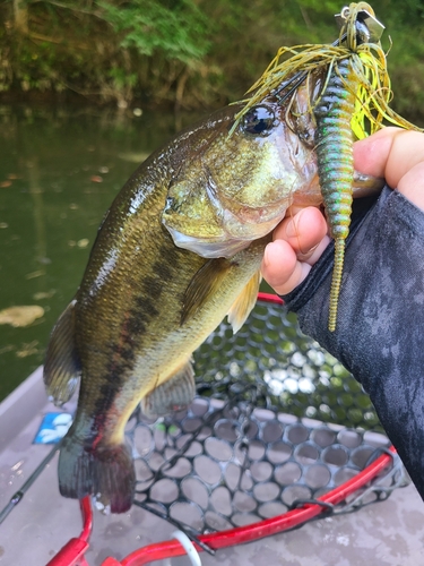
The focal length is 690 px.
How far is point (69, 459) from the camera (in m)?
0.592
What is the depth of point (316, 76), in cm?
45.3
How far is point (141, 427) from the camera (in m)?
0.699
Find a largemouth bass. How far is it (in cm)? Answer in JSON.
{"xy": [170, 279], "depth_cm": 53.2}
